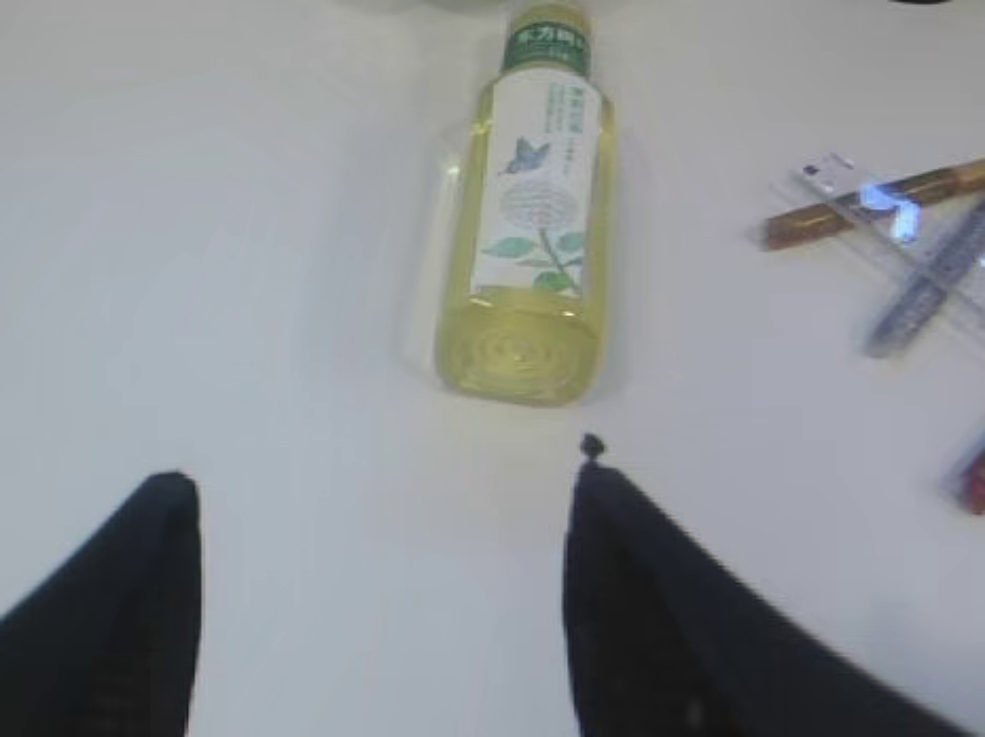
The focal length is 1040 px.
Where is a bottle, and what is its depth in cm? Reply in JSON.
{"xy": [524, 303], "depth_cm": 36.1}
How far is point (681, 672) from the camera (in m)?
0.082
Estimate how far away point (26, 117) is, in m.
0.493
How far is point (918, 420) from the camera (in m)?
0.404
